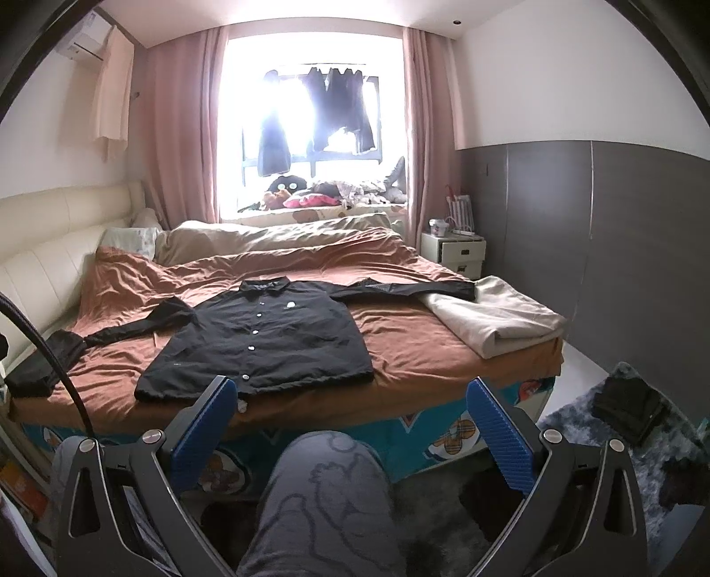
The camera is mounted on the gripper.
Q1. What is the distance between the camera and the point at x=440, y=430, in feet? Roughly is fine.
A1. 2ft

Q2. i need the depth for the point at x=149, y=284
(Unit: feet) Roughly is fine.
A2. 3ft

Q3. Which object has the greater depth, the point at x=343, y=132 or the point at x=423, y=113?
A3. the point at x=343, y=132

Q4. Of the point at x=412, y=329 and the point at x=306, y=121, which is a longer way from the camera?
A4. the point at x=306, y=121

